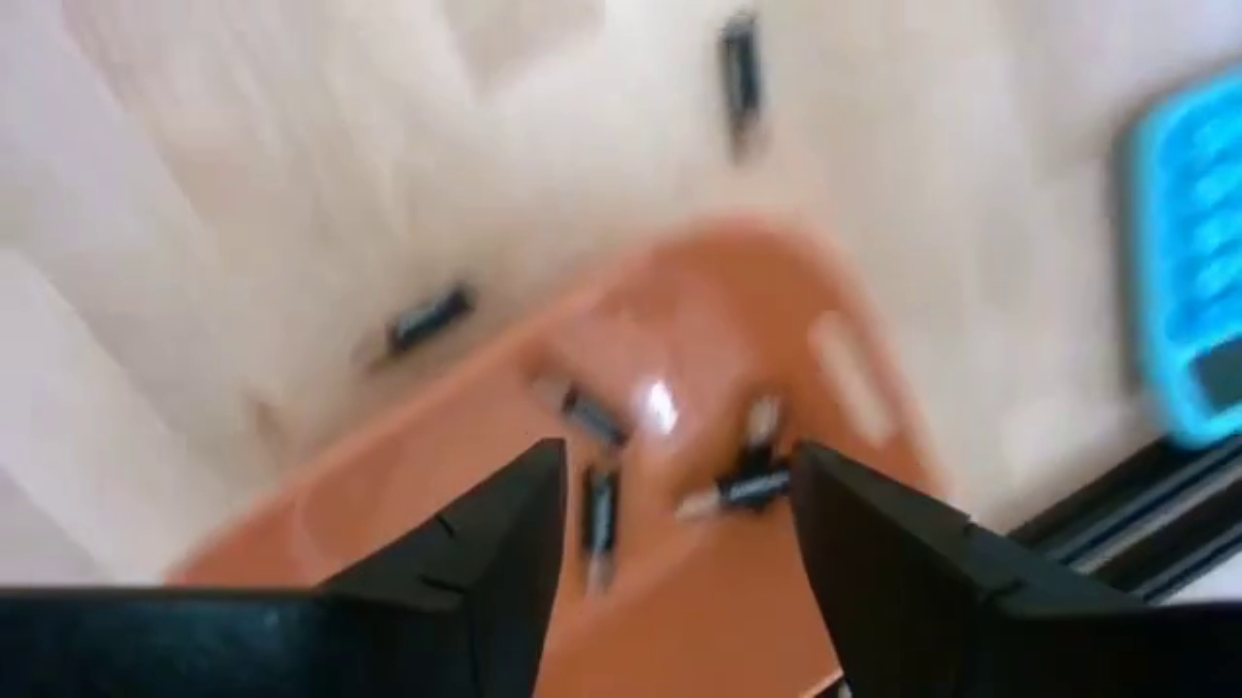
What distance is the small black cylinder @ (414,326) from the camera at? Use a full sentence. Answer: The small black cylinder @ (414,326) sits 20.6 centimetres from the camera.
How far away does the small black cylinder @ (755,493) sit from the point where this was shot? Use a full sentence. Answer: Along the camera's viewing axis, the small black cylinder @ (755,493) is 23.7 centimetres out.
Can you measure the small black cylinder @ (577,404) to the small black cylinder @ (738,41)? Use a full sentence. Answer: distance from the small black cylinder @ (577,404) to the small black cylinder @ (738,41) is roughly 13.4 centimetres
